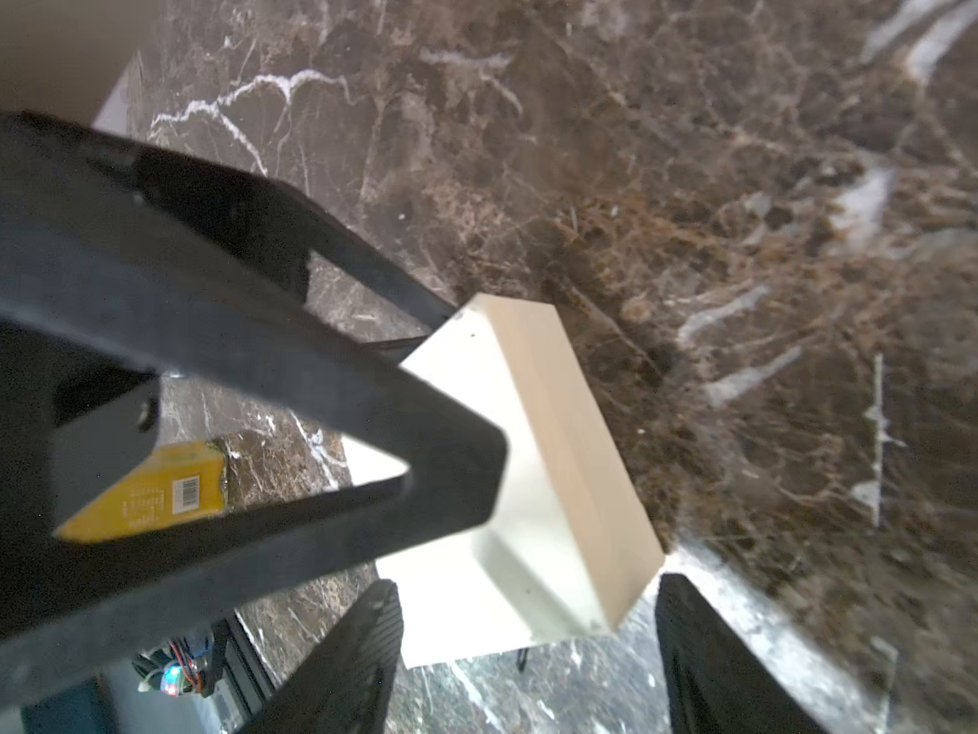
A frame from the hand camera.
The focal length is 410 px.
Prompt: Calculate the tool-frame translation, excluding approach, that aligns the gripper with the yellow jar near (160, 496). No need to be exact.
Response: 9 inches to the left, then 4 inches down

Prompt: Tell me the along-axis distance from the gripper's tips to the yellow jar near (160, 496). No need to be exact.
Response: approx. 5 inches

